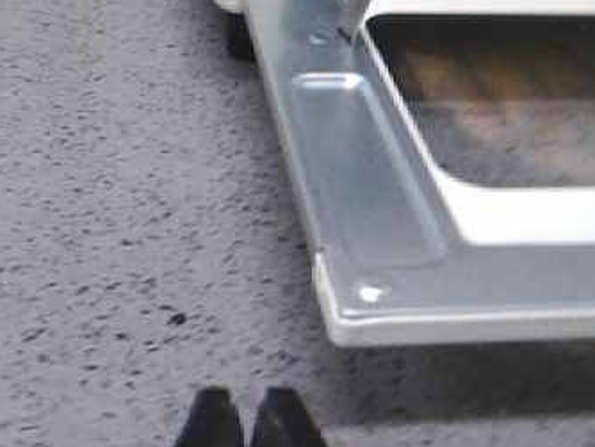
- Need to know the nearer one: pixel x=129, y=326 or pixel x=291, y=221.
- pixel x=129, y=326
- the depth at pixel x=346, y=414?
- 183 millimetres
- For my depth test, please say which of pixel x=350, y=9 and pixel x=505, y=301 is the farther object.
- pixel x=350, y=9
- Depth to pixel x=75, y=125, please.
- 267 millimetres
